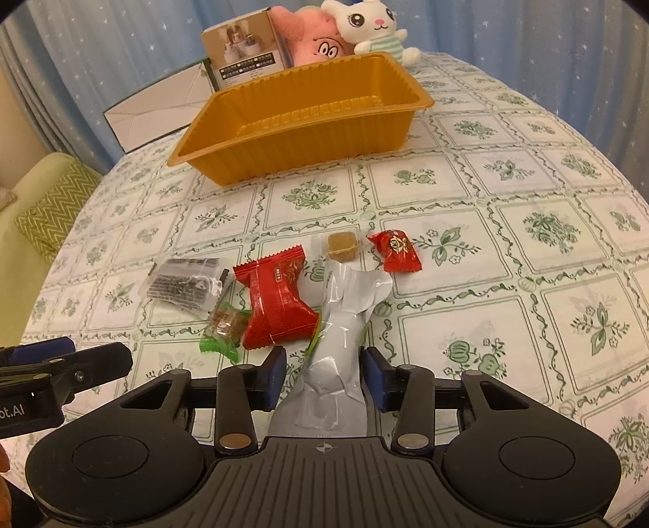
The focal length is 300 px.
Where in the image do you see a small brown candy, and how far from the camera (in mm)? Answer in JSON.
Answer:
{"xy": [342, 245], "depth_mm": 214}

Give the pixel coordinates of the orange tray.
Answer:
(302, 118)

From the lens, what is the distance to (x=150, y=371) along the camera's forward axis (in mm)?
198

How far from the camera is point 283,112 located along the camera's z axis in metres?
0.40

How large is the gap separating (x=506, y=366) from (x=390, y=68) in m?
0.35

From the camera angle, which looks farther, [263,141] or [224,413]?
[263,141]

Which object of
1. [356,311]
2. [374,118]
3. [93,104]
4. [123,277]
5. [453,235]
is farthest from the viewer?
[93,104]

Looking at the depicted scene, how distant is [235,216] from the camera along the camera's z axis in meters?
0.28

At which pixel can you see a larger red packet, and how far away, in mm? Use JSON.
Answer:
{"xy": [278, 303], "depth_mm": 175}

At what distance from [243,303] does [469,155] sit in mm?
257

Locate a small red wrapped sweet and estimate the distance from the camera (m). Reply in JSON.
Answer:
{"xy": [396, 250], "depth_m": 0.192}

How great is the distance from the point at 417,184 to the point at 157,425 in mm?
259

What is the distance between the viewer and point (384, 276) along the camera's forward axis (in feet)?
0.60

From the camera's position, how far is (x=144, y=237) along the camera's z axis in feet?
1.01

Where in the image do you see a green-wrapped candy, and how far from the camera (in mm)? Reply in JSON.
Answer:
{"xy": [223, 327], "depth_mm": 189}

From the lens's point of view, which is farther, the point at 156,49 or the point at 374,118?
the point at 156,49

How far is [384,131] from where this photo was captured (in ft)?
0.86

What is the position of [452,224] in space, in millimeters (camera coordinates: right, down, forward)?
(98, -43, 215)

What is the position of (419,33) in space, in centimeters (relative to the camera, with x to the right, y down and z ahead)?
(23.0, -59.3, 52.0)

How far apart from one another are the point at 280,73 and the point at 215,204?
0.753ft

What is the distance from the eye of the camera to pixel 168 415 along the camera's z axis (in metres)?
0.06

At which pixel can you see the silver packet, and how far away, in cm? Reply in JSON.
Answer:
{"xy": [339, 358], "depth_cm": 13.1}

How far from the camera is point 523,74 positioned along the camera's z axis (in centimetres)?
53.9
